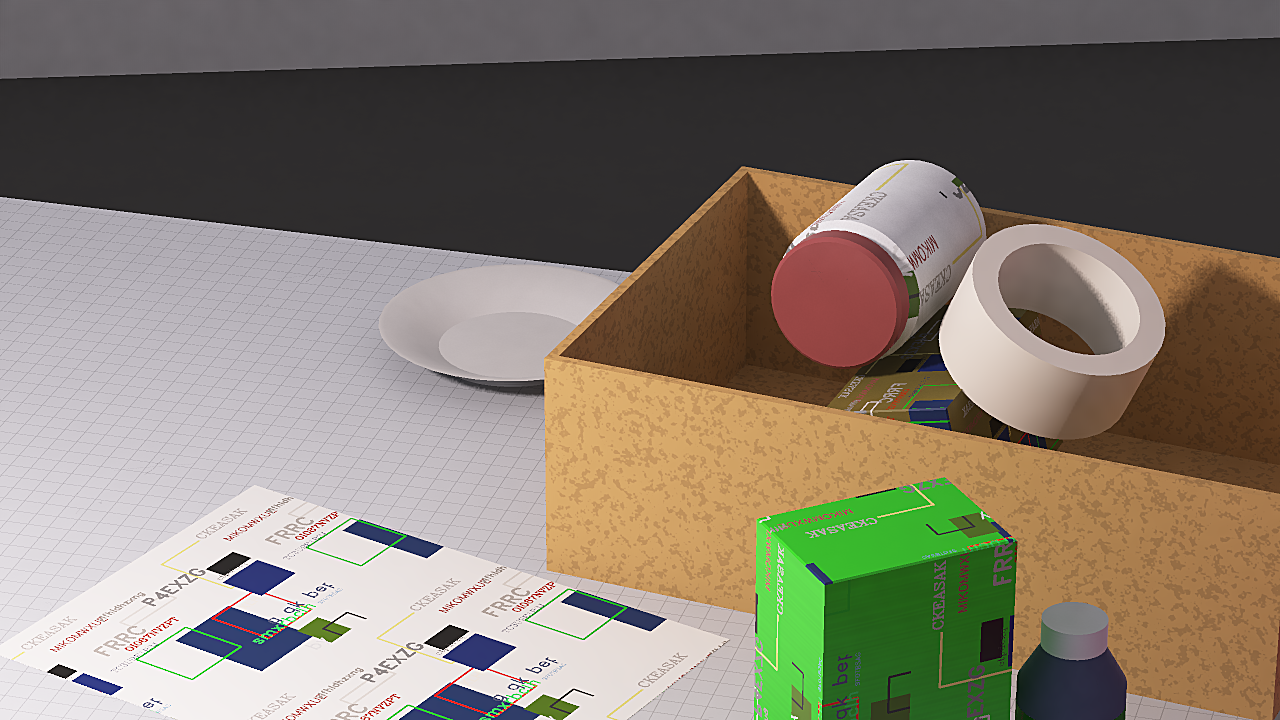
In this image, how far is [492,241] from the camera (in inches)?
167.55

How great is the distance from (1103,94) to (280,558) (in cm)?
254.4

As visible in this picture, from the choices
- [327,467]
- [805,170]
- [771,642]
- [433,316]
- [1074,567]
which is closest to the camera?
[771,642]

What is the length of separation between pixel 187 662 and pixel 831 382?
0.45m

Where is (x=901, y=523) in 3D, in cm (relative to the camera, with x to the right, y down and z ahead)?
(11.5, 7.2, 187.4)

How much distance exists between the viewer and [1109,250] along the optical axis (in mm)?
2167

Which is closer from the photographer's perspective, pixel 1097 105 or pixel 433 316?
pixel 433 316

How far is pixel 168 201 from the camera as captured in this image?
4.34 m

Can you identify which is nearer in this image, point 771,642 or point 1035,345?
point 771,642

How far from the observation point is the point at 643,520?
2.13 meters

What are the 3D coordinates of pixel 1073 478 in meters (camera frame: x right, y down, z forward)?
(0.205, 0.056, 2.021)

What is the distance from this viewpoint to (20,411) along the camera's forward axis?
7.640 feet

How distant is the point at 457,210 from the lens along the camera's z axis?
14.186 ft

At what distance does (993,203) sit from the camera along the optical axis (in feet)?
14.23

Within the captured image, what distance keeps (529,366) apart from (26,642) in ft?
1.26

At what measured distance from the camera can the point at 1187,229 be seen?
14.046 feet

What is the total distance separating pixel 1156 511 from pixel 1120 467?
27mm
